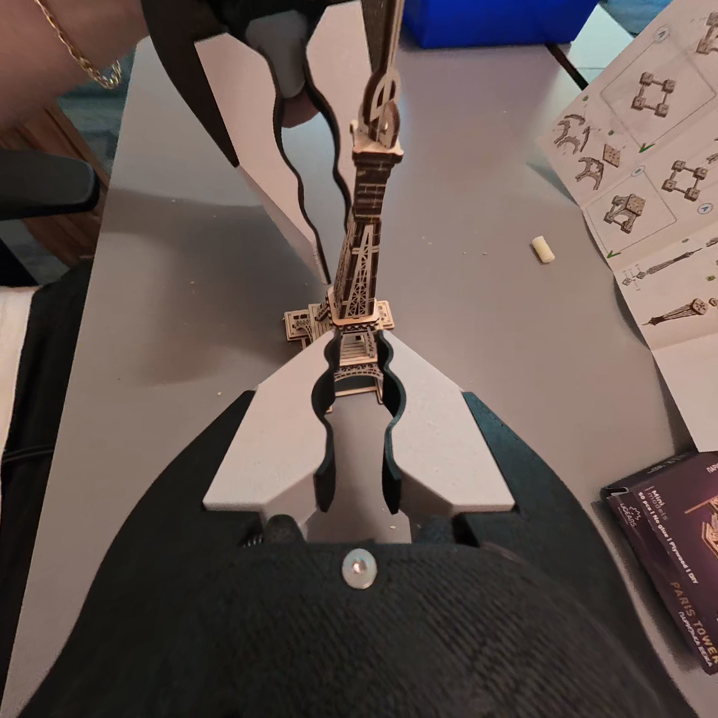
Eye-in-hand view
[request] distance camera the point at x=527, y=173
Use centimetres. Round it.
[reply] 34 centimetres
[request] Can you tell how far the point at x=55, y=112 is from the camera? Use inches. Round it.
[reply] 26 inches
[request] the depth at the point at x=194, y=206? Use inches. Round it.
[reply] 11 inches
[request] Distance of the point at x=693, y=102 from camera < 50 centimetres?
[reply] Yep
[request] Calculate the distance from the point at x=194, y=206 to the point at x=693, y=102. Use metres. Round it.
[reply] 0.43 metres
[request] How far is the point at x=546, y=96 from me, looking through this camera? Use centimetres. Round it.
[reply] 41 centimetres
